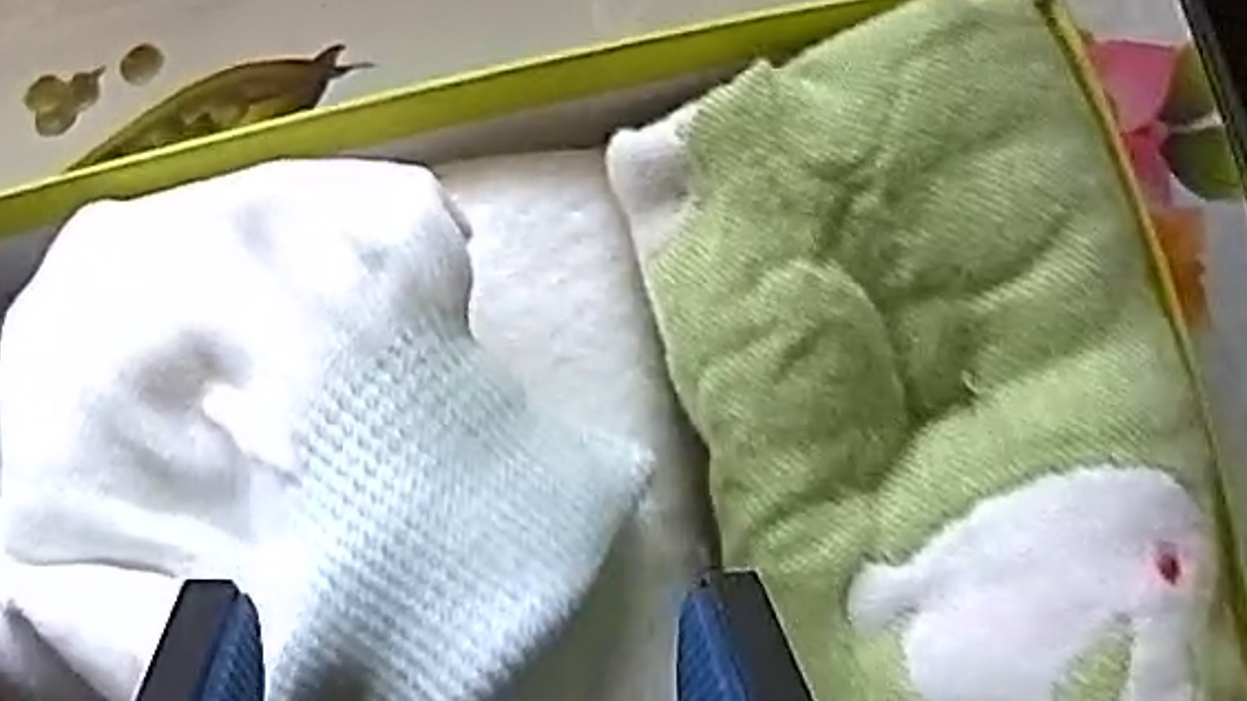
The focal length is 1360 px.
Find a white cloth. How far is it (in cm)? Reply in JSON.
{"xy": [246, 383], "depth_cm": 15.3}
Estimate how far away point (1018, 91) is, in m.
0.147
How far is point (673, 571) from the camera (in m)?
0.161
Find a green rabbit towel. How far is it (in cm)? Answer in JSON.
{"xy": [923, 343], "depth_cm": 14.6}
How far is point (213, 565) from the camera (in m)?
0.150
